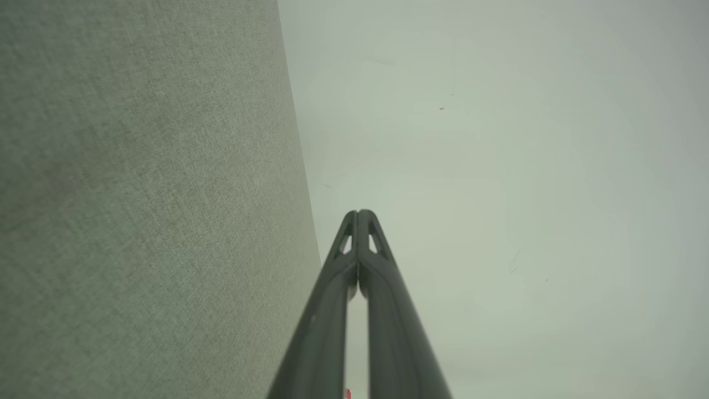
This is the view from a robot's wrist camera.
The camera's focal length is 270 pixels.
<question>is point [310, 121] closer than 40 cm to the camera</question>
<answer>no</answer>
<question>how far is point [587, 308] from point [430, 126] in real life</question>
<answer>About 61 cm, straight-line.</answer>
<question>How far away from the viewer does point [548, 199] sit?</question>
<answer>About 54 cm.</answer>
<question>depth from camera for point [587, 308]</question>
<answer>About 65 cm from the camera.</answer>
